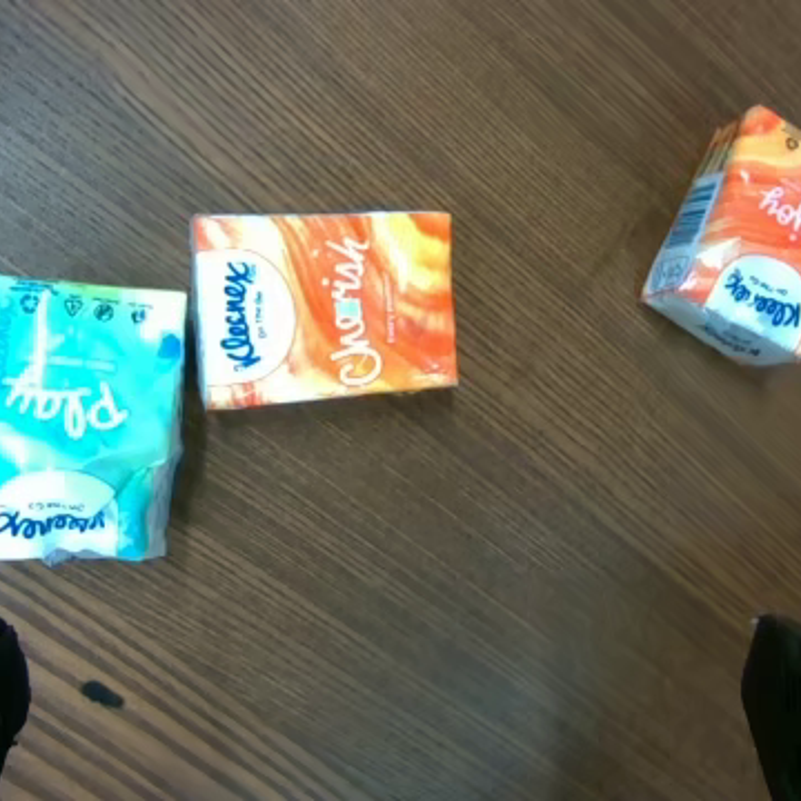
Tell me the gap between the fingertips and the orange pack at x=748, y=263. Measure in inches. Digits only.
7.8
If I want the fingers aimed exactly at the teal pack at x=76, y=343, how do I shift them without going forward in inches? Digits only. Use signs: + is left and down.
[2.9, -0.3]
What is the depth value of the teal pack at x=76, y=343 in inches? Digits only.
6.9
